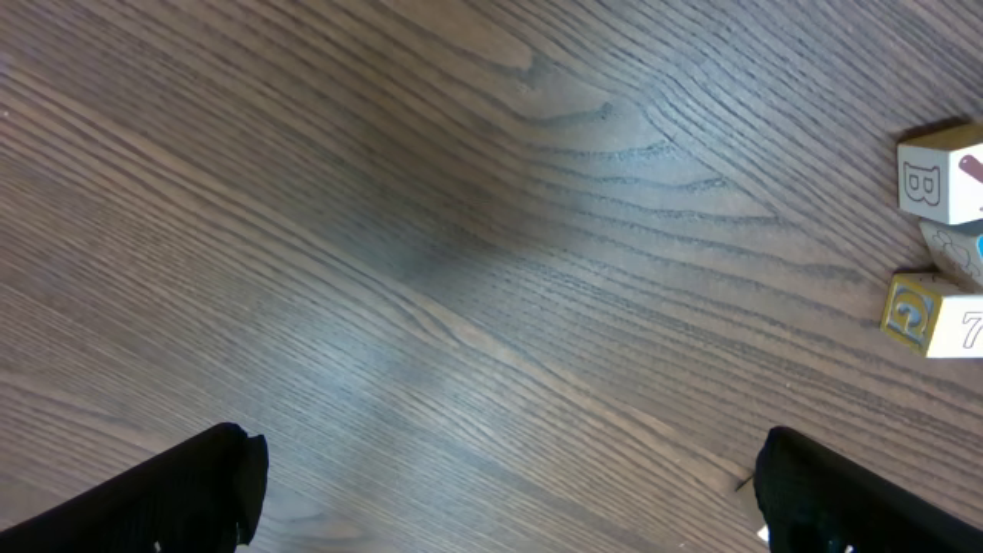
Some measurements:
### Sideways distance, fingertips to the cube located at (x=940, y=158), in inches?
6.9 inches right

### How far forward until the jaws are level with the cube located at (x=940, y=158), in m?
0.123 metres

